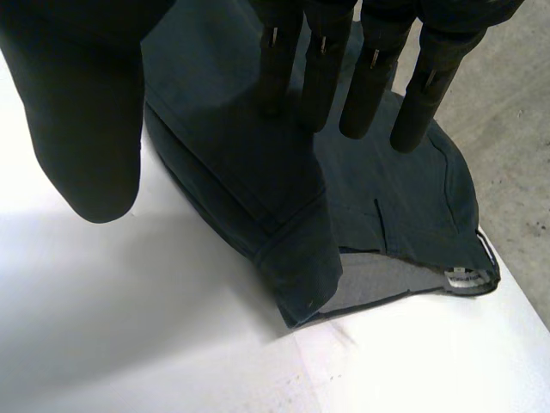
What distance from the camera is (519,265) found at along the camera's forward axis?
56.7 cm

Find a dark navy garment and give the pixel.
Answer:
(378, 207)

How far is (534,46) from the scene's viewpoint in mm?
549

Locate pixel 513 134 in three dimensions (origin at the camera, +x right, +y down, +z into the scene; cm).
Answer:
(41.2, -11.8, 57.2)

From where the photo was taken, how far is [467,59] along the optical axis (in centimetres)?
61.8

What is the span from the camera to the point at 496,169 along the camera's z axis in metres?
0.591

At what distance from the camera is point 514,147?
1.874 ft

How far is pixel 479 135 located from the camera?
0.610 metres

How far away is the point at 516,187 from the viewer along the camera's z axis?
57.0 cm

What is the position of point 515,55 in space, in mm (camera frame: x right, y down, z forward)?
(411, -250, 566)

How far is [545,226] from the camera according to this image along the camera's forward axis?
54.2 cm

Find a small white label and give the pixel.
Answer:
(464, 279)
